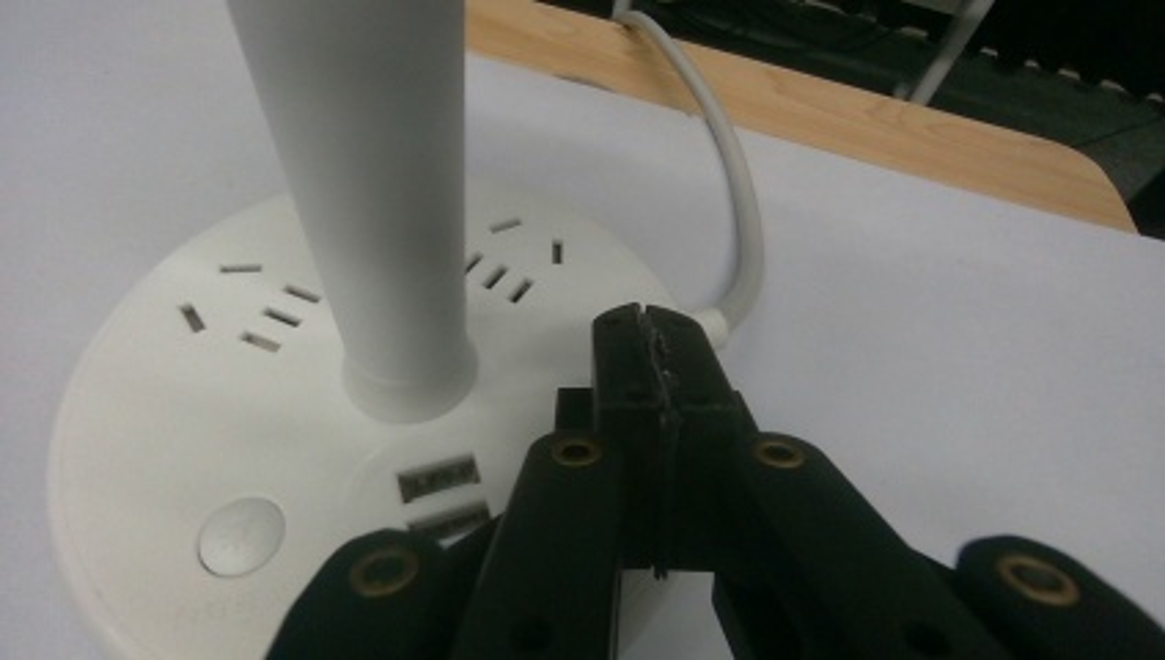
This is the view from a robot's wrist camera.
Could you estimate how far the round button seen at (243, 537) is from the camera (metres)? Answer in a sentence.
In camera coordinates, the round button seen at (243, 537) has a depth of 0.091 metres.

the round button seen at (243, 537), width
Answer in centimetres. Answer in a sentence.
The round button seen at (243, 537) is roughly 1.2 centimetres across.

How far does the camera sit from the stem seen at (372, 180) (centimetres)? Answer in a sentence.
The depth of the stem seen at (372, 180) is 6.8 centimetres.

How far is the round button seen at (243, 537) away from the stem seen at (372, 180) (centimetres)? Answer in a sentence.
Between the round button seen at (243, 537) and the stem seen at (372, 180), the distance is 6.1 centimetres.

